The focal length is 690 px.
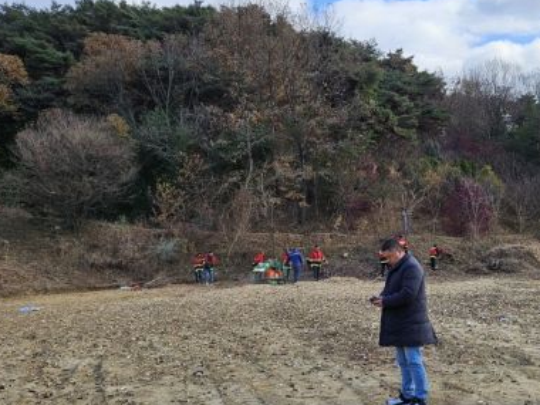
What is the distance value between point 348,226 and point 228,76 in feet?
30.0

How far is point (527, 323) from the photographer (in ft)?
36.9

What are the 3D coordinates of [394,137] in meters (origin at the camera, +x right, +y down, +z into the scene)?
(6.84, -3.59, 37.14)

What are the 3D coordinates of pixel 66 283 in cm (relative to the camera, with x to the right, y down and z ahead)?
(-677, 268, 2380)

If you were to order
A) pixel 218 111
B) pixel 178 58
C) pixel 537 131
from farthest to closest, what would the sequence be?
pixel 537 131, pixel 178 58, pixel 218 111

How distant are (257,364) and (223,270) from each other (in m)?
16.7

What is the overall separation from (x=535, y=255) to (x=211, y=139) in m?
14.4

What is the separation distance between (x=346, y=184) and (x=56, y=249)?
12.4 m

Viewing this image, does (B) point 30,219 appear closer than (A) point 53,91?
Yes

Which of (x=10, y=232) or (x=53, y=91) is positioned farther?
(x=53, y=91)

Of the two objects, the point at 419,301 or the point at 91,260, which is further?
the point at 91,260

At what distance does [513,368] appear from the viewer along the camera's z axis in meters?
7.89

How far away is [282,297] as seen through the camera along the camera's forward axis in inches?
681

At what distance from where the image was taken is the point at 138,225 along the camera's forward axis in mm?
27934

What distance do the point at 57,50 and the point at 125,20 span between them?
4.97 metres

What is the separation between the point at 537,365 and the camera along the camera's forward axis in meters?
7.97

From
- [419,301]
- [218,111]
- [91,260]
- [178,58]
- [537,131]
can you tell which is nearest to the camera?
[419,301]

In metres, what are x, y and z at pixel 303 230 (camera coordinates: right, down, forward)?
(1.44, 1.19, 29.02)

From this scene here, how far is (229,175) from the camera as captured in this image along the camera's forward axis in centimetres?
2909

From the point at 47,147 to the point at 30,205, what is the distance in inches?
109

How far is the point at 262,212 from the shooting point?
28.0m

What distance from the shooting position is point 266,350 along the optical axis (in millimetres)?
9680

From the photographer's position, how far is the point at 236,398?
6964 mm
